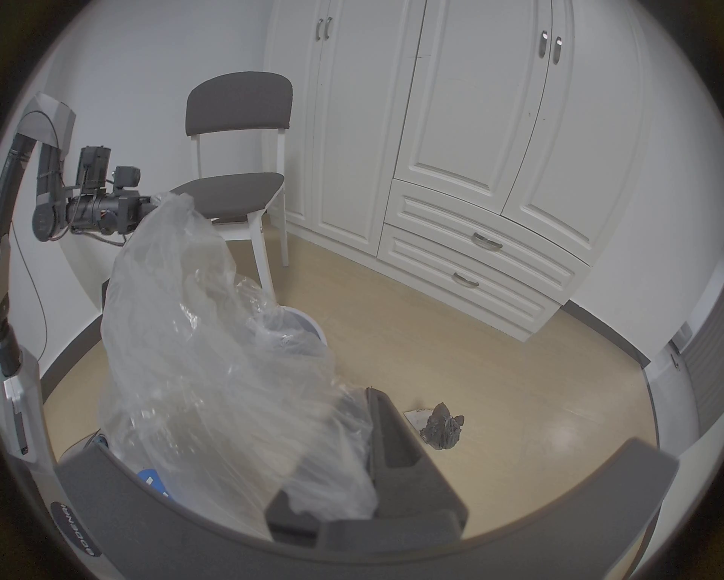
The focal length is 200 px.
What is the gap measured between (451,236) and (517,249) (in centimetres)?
24.1

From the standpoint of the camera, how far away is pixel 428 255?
765 mm

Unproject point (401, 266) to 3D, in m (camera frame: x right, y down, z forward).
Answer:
(0.177, -0.107, 0.862)

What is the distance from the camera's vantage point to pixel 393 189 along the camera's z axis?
26.81 inches

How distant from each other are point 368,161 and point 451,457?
998 mm

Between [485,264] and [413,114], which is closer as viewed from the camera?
[413,114]

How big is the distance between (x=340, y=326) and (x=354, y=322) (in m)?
0.055

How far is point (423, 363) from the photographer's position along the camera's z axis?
2.035 ft

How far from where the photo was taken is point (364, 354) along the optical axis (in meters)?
0.620

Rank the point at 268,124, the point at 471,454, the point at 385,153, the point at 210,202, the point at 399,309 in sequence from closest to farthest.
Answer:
the point at 210,202 → the point at 471,454 → the point at 268,124 → the point at 385,153 → the point at 399,309

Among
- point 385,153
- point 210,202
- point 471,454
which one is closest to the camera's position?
point 210,202

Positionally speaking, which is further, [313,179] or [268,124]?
[313,179]

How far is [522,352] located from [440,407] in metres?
0.610

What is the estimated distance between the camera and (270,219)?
116.3 cm

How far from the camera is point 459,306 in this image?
2.678ft

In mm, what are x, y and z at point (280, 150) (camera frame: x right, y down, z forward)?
(-283, -487, 560)

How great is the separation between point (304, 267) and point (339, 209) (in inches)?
12.52

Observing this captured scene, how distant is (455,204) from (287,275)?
74.1cm

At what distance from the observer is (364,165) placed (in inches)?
26.96

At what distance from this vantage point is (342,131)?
0.638m

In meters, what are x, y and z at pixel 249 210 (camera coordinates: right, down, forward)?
(-0.232, -0.164, 0.352)

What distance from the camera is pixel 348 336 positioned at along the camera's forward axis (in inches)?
26.20

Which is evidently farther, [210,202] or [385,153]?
[385,153]
